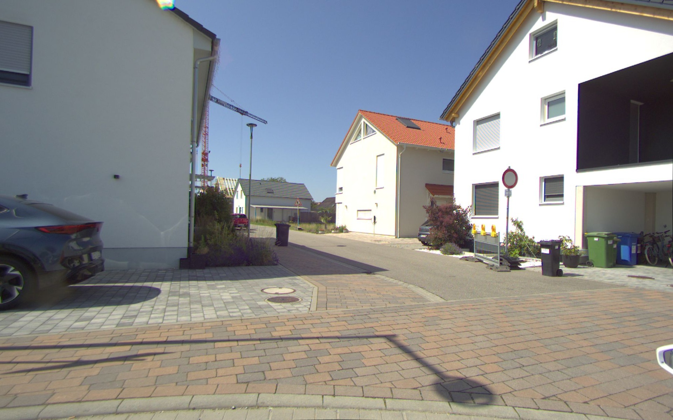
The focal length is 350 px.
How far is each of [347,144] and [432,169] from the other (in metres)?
8.05

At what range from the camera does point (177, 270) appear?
8.62 m

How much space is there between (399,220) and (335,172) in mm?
10148

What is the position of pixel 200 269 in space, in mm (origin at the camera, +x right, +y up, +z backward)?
(-3411, -1353, -8511)

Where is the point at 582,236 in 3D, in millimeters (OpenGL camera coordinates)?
(8349, -785, -11846)

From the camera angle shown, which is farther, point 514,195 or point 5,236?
point 514,195

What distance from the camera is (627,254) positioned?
1166 centimetres

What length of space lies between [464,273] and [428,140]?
15747 millimetres

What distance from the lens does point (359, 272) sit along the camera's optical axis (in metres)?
9.17

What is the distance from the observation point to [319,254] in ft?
41.2

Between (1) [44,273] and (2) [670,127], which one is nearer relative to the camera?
(1) [44,273]

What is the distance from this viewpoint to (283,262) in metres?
10.0

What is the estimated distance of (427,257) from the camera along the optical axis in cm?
1211

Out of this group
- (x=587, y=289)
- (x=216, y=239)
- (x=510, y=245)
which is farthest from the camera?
(x=510, y=245)

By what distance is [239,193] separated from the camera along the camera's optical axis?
213 ft

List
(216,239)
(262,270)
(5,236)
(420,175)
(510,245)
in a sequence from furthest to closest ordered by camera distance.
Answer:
(420,175) → (510,245) → (216,239) → (262,270) → (5,236)

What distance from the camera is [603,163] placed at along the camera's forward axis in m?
12.5

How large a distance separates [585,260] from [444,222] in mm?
5591

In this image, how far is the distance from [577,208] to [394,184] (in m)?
11.4

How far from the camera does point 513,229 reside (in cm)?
1368

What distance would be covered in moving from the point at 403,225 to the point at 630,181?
41.3ft

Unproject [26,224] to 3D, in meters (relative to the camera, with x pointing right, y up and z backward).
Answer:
(-4.41, -0.16, -4.88)
